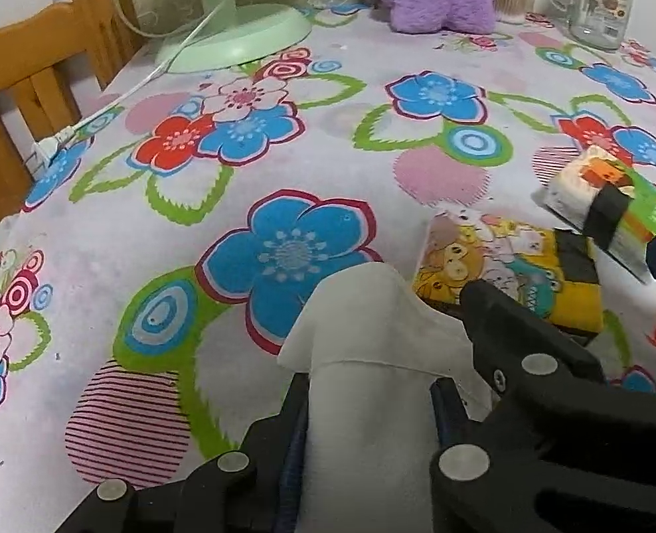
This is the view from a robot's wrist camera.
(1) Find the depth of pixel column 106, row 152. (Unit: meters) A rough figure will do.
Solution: Close to 0.27 meters.
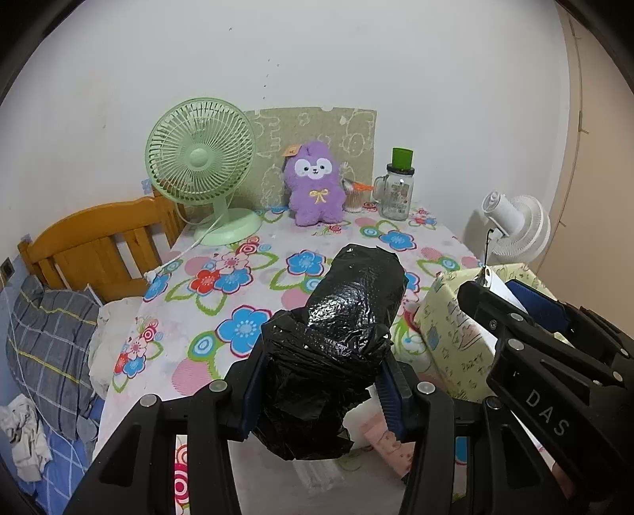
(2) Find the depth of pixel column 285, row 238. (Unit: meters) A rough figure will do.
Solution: Close to 0.53 meters.
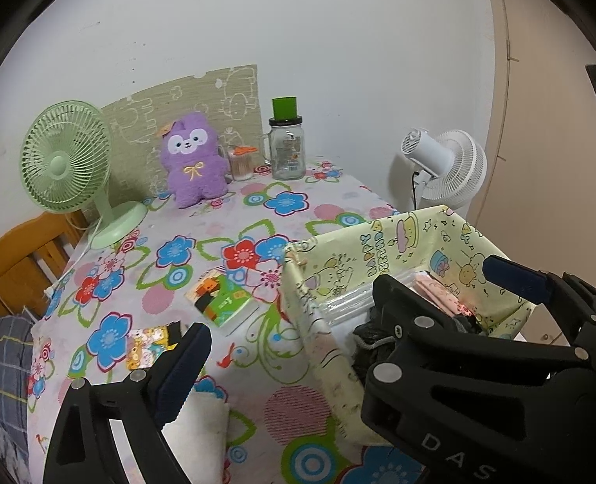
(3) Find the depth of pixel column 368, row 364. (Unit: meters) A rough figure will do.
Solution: Close to 0.17 meters.
